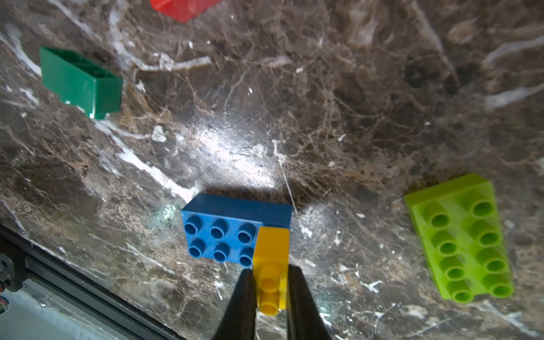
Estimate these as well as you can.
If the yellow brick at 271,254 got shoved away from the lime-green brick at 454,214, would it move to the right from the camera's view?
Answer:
no
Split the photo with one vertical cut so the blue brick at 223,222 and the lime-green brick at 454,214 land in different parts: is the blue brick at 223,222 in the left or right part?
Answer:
left
